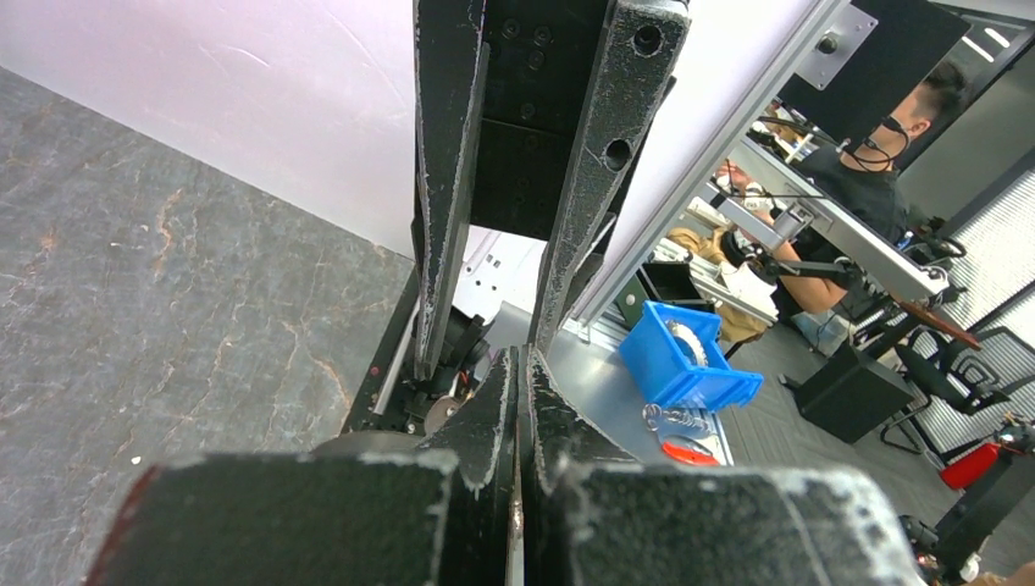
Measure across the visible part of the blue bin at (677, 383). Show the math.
True span ≈ 24.7 cm
Edges: (621, 346), (760, 375)
Span in pixels = √((760 − 621)² + (375 − 346)²) = 142 px
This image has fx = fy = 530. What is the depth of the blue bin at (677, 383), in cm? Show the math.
Distance = focal length × true span ÷ span in pixels = 530 × 24.7 ÷ 142 = 92.2 cm
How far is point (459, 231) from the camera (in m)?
0.168
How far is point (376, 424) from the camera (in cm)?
60.8
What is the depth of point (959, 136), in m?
4.054
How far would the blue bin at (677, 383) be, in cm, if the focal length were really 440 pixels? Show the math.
Distance = focal length × true span ÷ span in pixels = 440 × 24.7 ÷ 142 = 76.5 cm
